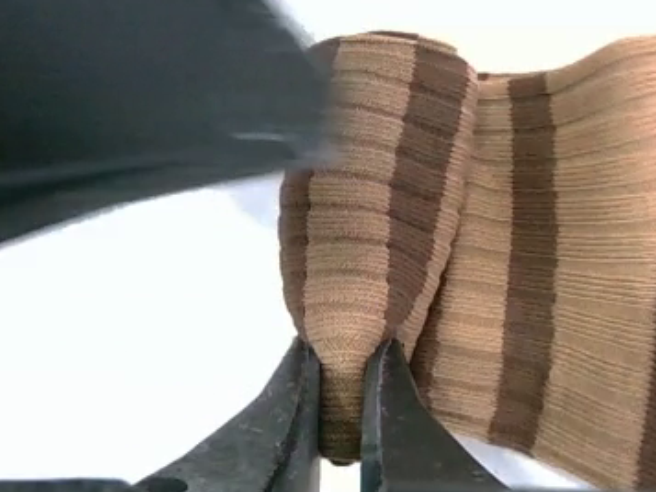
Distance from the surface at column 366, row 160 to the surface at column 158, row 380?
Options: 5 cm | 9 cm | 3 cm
9 cm

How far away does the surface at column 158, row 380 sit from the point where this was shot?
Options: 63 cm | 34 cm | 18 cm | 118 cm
18 cm

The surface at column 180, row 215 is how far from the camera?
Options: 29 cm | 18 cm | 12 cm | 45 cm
18 cm

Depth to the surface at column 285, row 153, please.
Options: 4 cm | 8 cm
8 cm

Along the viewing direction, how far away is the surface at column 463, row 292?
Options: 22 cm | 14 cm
14 cm

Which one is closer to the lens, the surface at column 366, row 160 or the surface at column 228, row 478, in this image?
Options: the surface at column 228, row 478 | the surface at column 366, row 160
the surface at column 228, row 478

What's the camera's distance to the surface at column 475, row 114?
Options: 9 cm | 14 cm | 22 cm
14 cm

